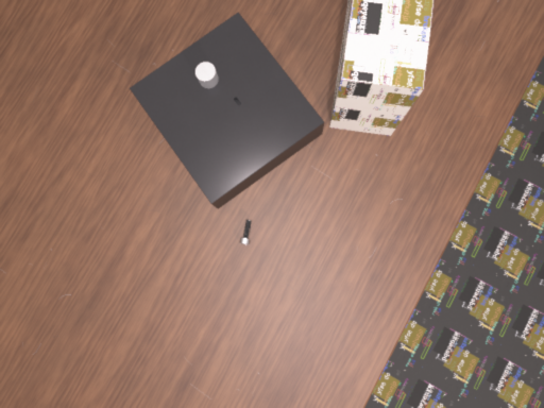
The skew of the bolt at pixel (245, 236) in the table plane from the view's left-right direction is 80 degrees.
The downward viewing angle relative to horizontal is 81 degrees.
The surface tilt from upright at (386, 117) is 0 degrees.
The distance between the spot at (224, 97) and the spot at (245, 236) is 0.166 metres.
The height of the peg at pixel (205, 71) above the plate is 0.021 metres.
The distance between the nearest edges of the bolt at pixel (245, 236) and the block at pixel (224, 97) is 0.032 metres.
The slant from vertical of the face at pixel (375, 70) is 90 degrees.
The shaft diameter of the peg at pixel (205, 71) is 0.023 metres.
